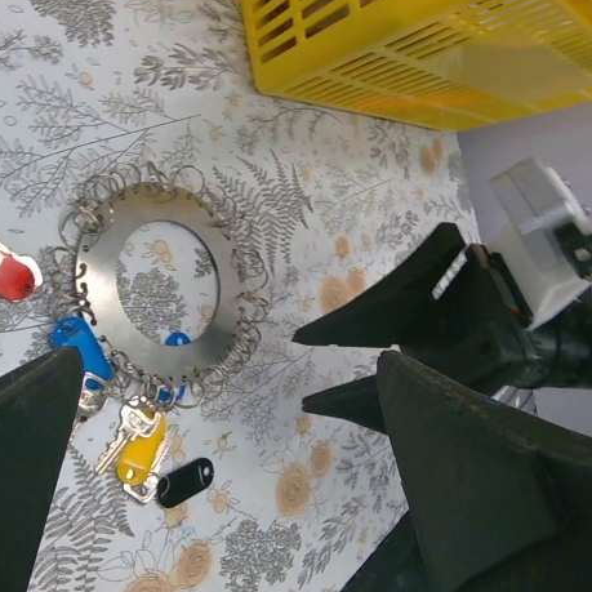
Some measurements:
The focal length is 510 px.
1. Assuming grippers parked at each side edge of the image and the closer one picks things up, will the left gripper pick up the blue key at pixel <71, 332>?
Yes
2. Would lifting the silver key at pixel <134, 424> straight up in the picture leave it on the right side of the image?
No
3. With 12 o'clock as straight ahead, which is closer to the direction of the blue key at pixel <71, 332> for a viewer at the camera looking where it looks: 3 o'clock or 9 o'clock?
9 o'clock
